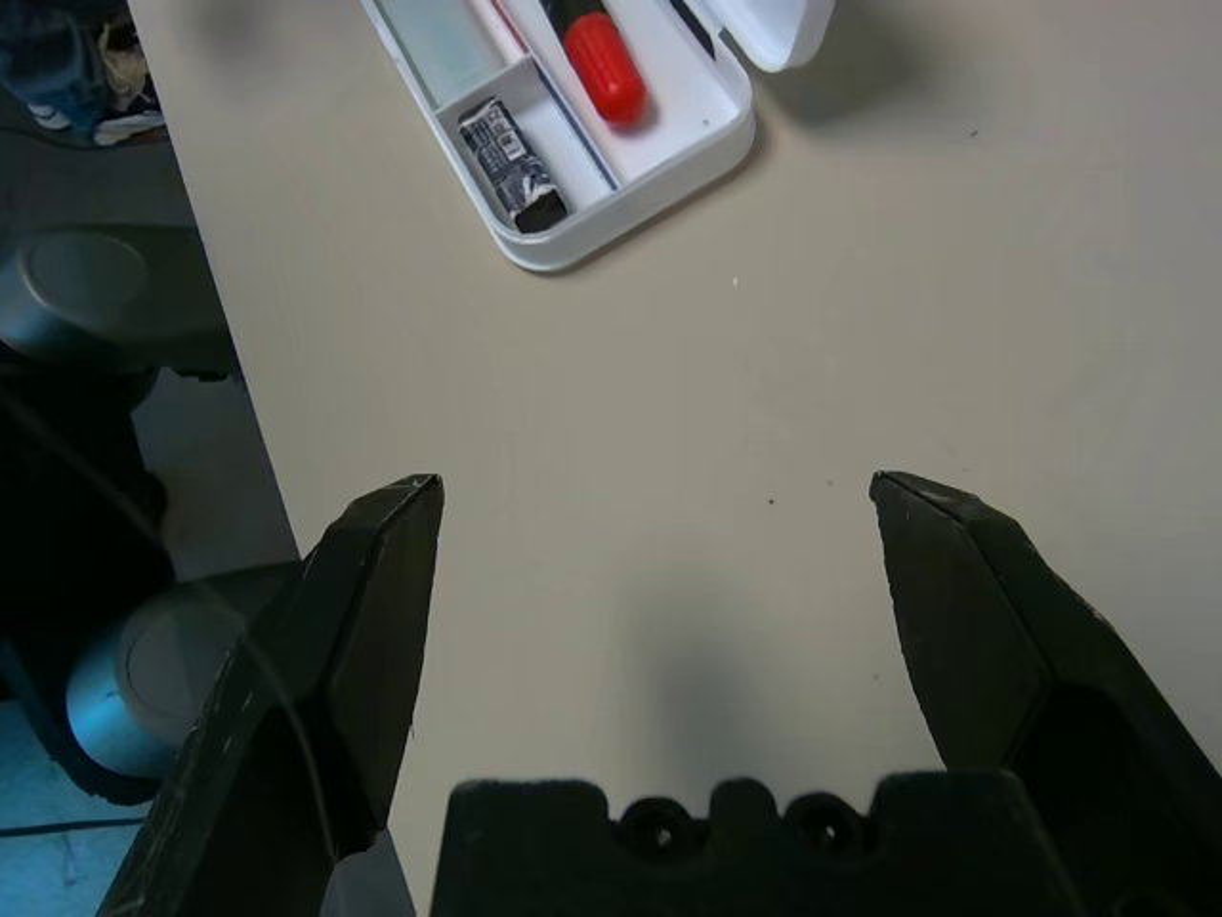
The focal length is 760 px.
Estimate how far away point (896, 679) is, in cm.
17.8
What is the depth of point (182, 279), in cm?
44.6
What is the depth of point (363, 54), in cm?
26.7
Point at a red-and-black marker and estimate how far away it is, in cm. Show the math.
Location: (592, 39)
Edge pixels: (574, 69), (625, 44)
Apparent size = sqrt((625 - 574)**2 + (69 - 44)**2) = 57 px
Actual size ~ 1.7 cm
Depth = focal length * actual size / apparent size = 760 * 1.7 / 57 = 22.7 cm
